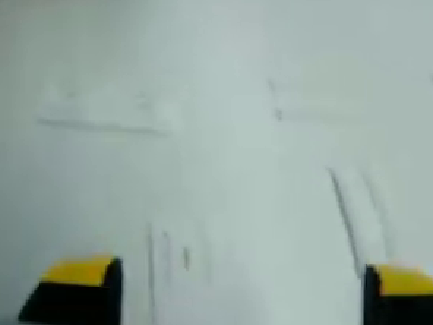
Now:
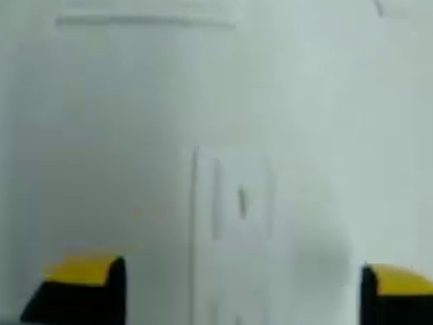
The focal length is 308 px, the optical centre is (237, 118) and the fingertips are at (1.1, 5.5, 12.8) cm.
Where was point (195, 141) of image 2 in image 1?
[147, 217]
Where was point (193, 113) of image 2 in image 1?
[144, 197]
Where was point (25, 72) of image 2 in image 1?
[2, 161]
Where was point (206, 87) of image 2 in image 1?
[152, 178]
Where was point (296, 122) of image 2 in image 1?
[220, 201]
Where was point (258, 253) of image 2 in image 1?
[203, 297]
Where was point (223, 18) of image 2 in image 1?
[162, 127]
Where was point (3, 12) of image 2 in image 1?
out of view
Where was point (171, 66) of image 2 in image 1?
[125, 162]
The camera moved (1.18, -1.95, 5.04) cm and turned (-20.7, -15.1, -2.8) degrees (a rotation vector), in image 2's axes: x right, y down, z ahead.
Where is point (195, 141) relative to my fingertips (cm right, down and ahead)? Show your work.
In image 1: (147, 217)
Lens distortion: too large to triangulate
Estimated depth ≈ 13.4 cm
Right of the camera = (x - centre x) × depth / focal length = (195 - 237) × 13.4 / 308 = -1.8 cm
Down from the camera = (y - centre y) × depth / focal length = (141 - 118) × 13.4 / 308 = 1.0 cm
From the fingertips = (right, down, depth) - fingertips = (-1.8, 1.0, 13.4) - (1.1, 5.5, 12.8) = (-2.9, -4.5, 0.6) cm
Between the fingers? no
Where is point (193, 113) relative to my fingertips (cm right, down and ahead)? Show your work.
In image 1: (144, 197)
Lens distortion: too large to triangulate
Estimated depth ≈ 13.7 cm
Right of the camera = (x - centre x) × depth / focal length = (193 - 237) × 13.7 / 308 = -2.0 cm
Down from the camera = (y - centre y) × depth / focal length = (113 - 118) × 13.7 / 308 = -0.2 cm
From the fingertips = (right, down, depth) - fingertips = (-2.0, -0.2, 13.7) - (1.1, 5.5, 12.8) = (-3.1, -5.7, 0.9) cm
Between the fingers? no
